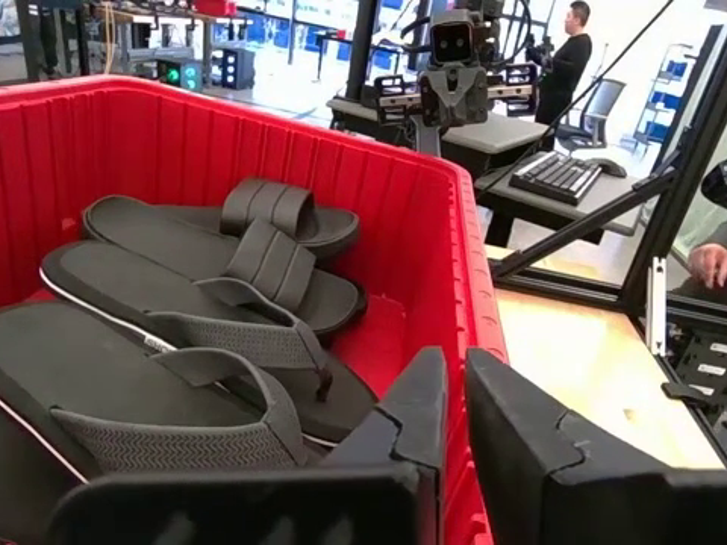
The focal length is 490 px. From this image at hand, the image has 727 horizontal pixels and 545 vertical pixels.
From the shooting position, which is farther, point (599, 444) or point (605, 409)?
point (605, 409)

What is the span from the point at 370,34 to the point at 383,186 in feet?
2.46

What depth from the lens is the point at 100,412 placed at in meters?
0.28

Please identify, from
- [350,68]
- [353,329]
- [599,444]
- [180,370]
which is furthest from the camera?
[350,68]

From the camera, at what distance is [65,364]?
0.31 meters

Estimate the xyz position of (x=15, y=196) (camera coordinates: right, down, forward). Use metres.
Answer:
(-0.312, -0.069, 0.471)

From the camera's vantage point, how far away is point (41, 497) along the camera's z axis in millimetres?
315

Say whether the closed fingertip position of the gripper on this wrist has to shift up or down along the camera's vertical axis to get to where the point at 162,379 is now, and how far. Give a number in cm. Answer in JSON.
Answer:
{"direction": "down", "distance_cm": 4.9}

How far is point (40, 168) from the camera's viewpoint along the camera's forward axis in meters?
0.49

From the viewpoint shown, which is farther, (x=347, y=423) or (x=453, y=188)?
(x=453, y=188)

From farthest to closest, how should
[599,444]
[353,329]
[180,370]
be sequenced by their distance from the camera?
1. [353,329]
2. [180,370]
3. [599,444]

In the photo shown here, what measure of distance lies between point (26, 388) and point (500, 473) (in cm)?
28.4

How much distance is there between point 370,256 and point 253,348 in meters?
0.33

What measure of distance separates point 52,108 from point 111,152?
0.362 feet

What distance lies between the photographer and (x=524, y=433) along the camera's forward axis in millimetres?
66

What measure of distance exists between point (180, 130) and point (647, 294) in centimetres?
70.1

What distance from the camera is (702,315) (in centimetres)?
76.7

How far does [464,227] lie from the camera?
412 millimetres

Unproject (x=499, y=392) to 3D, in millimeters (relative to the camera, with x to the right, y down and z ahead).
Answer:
(23, 20, 80)

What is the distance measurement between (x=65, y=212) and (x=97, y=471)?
376 millimetres

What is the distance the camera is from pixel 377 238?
64.1 cm

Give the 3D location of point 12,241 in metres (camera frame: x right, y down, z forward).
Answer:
(-0.321, -0.028, 0.480)

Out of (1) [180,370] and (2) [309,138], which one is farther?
(2) [309,138]

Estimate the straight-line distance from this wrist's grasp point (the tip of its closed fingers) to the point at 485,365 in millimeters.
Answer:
17

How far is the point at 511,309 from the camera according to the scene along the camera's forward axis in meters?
0.72

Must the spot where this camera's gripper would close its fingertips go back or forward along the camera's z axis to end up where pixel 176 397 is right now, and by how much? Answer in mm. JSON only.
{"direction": "forward", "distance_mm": 213}

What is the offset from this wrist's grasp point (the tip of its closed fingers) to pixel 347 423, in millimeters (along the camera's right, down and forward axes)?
(-32, 92, 259)
